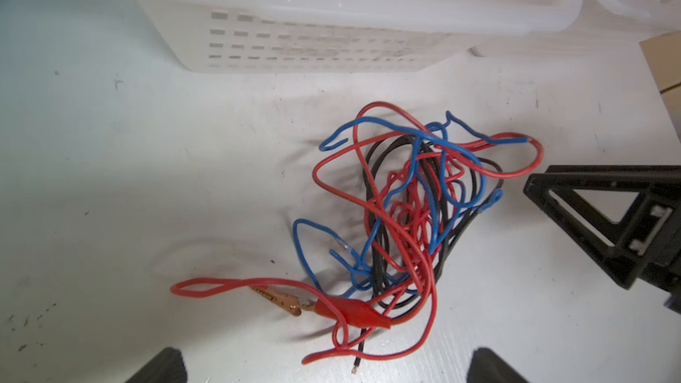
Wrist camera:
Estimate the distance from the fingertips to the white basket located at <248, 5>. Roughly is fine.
~0.11 m
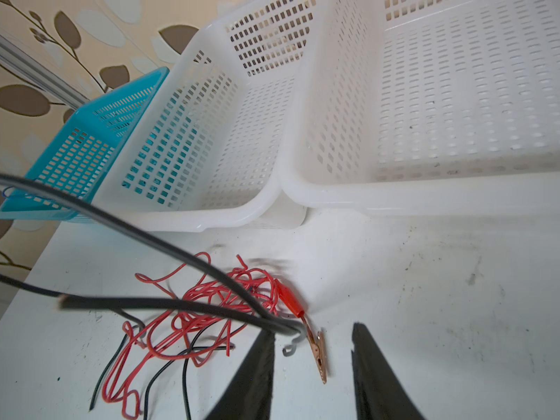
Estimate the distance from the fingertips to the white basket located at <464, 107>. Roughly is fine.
~0.25 m
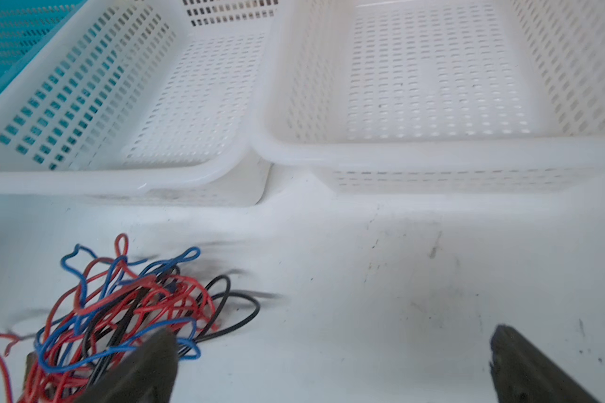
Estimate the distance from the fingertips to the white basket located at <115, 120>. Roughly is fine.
~0.39 m
